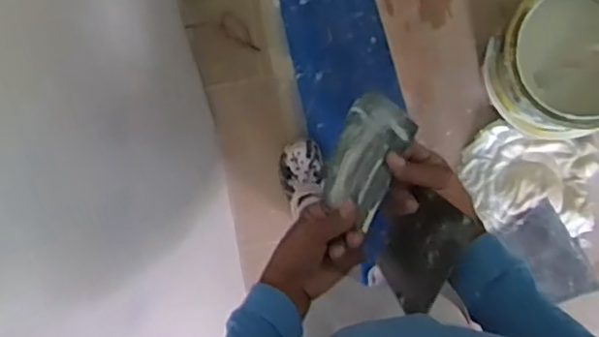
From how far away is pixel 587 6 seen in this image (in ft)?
2.550

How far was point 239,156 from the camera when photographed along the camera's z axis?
63.30 inches

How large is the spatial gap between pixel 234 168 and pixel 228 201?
92 mm

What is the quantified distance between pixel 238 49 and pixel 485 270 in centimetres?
111.7

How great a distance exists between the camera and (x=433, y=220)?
25.48 inches

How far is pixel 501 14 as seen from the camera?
876mm

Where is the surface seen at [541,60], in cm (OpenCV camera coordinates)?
(29.7, -13.3, 78.3)

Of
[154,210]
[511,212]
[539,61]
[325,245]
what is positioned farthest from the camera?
[154,210]

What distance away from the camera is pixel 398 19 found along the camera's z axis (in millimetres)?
905

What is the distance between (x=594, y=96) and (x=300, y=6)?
951 mm

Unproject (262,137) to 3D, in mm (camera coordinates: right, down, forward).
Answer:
(-94, -77, 1607)

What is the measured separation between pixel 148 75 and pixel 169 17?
25.3 cm

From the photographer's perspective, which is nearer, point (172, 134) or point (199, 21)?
point (172, 134)

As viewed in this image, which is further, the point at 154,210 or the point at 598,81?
the point at 154,210

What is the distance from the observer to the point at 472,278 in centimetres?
61.7

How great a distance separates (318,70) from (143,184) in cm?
66.6

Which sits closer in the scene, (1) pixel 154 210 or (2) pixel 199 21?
(1) pixel 154 210

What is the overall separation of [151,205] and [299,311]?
531 mm

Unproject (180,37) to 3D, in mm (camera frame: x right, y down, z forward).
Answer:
(-274, -303, 1472)

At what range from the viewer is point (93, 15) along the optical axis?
1.028 metres

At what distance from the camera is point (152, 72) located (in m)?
1.217

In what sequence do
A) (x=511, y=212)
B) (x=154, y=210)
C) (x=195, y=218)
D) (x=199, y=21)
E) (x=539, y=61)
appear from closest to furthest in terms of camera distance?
(x=539, y=61), (x=511, y=212), (x=154, y=210), (x=195, y=218), (x=199, y=21)

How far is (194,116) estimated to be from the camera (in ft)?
4.708
